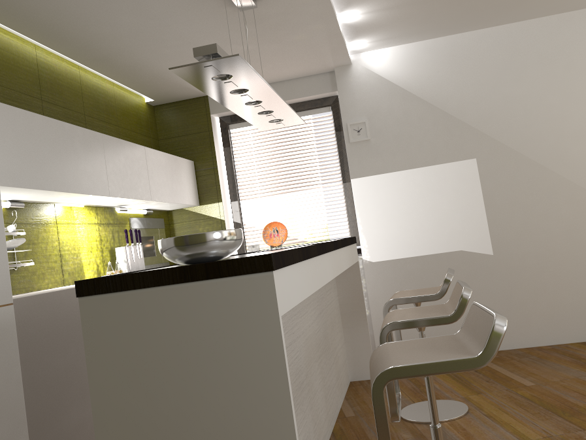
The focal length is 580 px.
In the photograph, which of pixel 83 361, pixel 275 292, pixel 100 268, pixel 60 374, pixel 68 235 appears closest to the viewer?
pixel 275 292

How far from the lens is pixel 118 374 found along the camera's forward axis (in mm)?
1857

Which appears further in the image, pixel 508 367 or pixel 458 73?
pixel 458 73

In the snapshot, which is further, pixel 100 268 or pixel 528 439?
pixel 100 268

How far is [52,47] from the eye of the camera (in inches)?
152

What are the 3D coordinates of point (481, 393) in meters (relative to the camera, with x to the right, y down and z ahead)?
(1.24, 1.14, 3.82)

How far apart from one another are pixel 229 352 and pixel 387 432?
54cm

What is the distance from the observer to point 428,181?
5047 mm

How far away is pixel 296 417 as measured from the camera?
2.66 m

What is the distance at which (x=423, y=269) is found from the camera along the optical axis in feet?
16.6

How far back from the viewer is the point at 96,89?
15.1 feet

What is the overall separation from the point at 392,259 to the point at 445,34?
6.58 ft

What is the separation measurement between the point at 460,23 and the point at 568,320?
262cm

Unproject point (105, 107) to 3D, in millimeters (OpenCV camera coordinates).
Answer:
(-1518, -910, 4698)

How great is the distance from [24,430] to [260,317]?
4.87 feet

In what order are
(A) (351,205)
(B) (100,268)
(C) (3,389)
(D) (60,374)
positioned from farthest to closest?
(A) (351,205) > (B) (100,268) > (D) (60,374) > (C) (3,389)

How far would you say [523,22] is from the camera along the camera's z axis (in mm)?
4905

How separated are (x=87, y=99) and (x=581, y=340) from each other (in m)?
4.42

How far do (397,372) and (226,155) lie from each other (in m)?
4.18

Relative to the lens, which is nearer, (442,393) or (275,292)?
(275,292)

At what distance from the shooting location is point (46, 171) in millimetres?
3227

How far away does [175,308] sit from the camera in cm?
182

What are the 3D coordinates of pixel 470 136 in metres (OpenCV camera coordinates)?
(1.53, -0.72, 4.98)
